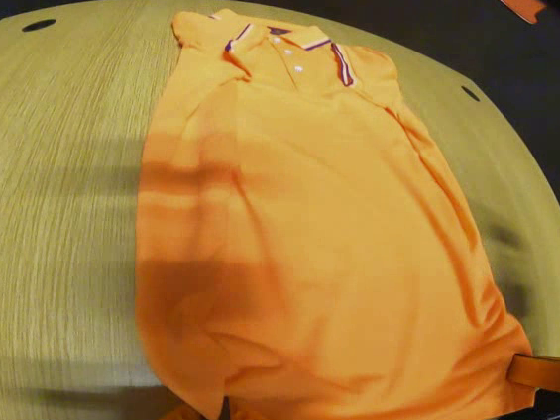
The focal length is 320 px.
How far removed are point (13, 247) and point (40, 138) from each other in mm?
108

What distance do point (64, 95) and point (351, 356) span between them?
0.33m

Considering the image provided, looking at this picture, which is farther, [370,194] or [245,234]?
[370,194]

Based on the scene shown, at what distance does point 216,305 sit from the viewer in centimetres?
16.1

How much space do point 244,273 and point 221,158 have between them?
93mm

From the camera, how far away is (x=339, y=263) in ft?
0.67

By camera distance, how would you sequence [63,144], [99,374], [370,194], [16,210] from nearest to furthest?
[99,374], [16,210], [63,144], [370,194]

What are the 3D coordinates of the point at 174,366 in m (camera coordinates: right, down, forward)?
(-0.051, 0.089, 0.135)

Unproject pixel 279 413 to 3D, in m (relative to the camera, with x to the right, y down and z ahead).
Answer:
(0.005, 0.122, 0.137)

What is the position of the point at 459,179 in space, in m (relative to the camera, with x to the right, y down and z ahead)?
(0.219, -0.053, 0.342)

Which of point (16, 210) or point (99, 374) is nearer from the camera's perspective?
point (99, 374)

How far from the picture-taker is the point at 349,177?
0.839 feet

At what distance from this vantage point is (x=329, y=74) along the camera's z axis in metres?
0.36

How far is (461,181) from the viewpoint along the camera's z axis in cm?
34.2

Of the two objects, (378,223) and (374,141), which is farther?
(374,141)

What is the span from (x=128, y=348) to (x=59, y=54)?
36.6 centimetres

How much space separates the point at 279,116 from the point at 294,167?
67 mm

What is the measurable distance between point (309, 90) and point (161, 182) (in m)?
0.20

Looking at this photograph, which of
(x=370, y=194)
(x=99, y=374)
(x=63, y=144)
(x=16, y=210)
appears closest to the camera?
(x=99, y=374)

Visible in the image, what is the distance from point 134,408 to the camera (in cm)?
12.1

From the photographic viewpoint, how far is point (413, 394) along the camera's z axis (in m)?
0.17

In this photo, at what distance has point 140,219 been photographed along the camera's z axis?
17.8 cm

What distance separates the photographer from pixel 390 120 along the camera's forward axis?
337 millimetres
